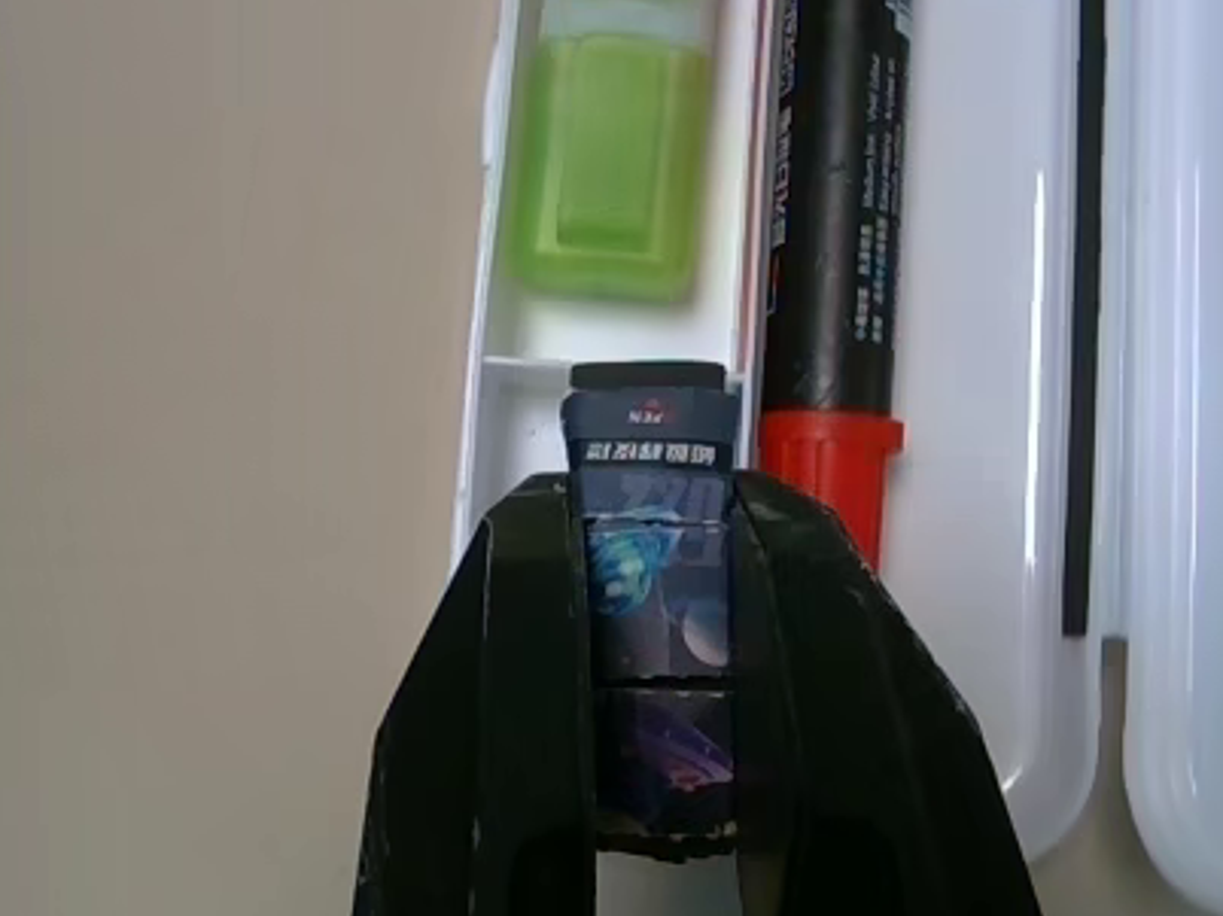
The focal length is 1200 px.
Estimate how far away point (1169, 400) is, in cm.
15.8
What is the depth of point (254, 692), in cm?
17.5
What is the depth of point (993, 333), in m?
0.171
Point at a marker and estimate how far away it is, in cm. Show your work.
Pixel: (832, 433)
Endpoints: (775, 170), (902, 174)
Size in the image = √((902 - 775)² + (174 - 170)²) = 127 px
Actual size ≈ 1.8 cm
Distance from the camera = focal length × actual size / size in the image = 1200 × 1.8 / 127 = 17.0 cm
